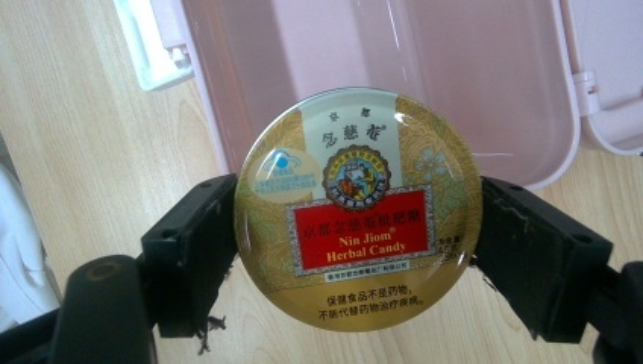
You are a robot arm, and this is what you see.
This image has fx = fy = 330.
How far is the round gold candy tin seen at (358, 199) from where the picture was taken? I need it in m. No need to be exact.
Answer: about 0.08 meters
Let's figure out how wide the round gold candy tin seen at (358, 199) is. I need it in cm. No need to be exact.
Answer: about 6 centimeters
